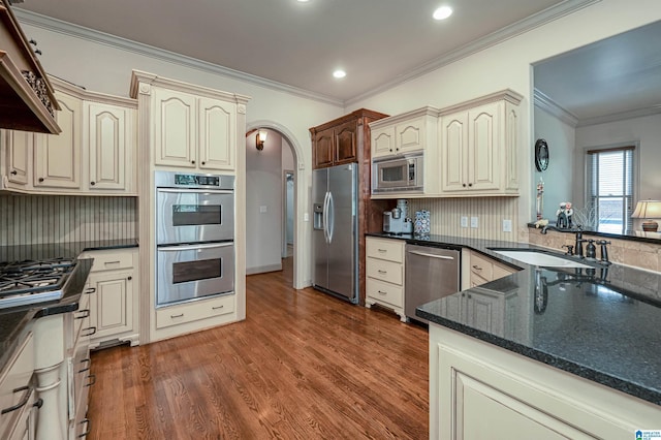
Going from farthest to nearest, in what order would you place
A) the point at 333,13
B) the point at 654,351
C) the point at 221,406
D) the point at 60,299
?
the point at 333,13 → the point at 221,406 → the point at 60,299 → the point at 654,351

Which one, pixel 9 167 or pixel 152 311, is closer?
pixel 9 167

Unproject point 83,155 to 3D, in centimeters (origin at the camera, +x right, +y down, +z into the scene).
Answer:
(-216, -56, 263)

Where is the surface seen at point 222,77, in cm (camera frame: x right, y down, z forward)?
(-137, -181, 384)

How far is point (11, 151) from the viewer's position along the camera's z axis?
6.57 feet

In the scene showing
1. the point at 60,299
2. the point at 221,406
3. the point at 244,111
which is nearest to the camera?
the point at 60,299

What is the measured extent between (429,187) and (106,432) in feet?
10.6

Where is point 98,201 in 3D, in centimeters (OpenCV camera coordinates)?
(-230, -18, 300)

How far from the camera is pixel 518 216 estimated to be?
294 centimetres

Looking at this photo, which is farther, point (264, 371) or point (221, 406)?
point (264, 371)

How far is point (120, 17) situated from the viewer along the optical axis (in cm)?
277

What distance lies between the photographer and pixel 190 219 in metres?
2.94

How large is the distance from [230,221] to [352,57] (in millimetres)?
2345

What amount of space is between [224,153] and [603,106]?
5.81 m

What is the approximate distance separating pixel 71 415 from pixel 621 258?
2.97 meters

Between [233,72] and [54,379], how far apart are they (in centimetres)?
373

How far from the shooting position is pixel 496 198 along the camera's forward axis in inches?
123

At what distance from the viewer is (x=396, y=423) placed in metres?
1.74

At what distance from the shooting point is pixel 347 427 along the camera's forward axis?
1.72 m

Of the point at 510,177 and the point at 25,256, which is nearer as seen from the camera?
the point at 25,256

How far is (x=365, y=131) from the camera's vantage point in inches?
151

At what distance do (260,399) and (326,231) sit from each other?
8.07 feet

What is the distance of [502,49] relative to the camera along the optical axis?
121 inches
